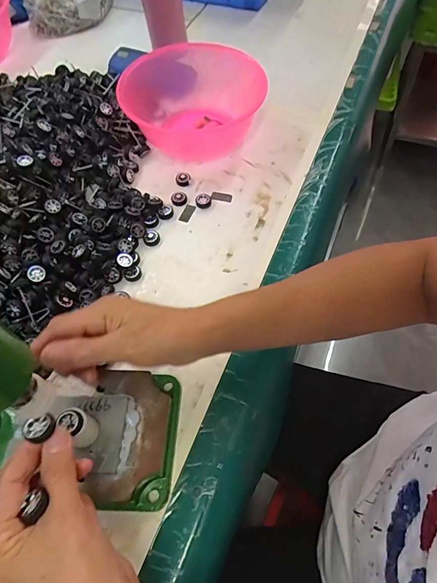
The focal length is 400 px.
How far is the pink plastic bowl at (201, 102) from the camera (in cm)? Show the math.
Endpoints: (115, 92), (268, 92)
Real span ~ 22.0 cm
Apparent span = 268 - 115 = 153 px
Distance from the camera = focal length * real span / apparent span = 400 * 22.0 / 153 = 57.5 cm
